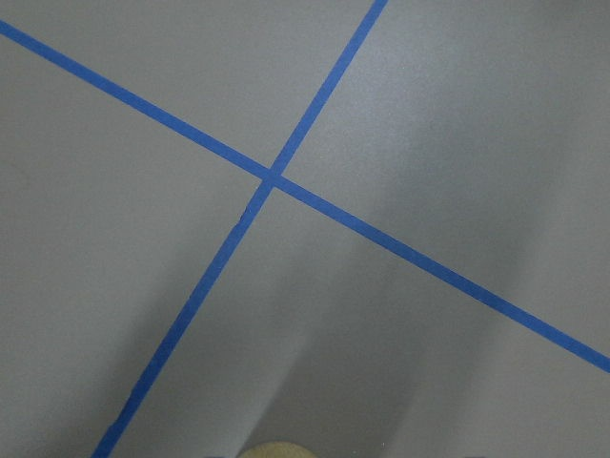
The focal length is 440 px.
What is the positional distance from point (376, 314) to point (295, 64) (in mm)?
210

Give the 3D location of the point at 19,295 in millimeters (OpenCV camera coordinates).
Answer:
(-204, 48, 312)

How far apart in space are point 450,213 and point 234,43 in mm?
222

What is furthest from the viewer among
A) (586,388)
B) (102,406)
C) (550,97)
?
(550,97)

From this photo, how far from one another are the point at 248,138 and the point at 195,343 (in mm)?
159

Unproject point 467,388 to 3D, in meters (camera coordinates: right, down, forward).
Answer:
(0.117, 0.117, 0.319)

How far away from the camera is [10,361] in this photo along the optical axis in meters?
0.303

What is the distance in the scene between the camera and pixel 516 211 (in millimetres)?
348

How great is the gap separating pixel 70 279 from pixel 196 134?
14.1 cm

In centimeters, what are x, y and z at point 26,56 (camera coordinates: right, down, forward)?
(-22.3, -13.6, 34.9)

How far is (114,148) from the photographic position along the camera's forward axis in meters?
0.338

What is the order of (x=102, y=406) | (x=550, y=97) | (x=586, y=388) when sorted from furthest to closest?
(x=550, y=97) → (x=586, y=388) → (x=102, y=406)

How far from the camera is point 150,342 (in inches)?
12.25

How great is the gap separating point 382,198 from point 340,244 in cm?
4.9

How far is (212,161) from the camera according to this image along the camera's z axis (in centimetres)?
34.1

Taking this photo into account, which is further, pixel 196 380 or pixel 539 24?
pixel 539 24

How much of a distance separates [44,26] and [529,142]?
0.406 metres

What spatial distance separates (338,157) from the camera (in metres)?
0.348

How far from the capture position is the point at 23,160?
1.089ft

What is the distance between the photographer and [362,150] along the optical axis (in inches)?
13.80

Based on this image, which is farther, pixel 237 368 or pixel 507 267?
pixel 507 267

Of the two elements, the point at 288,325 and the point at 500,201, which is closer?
the point at 288,325

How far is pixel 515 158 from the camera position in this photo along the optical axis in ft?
1.172
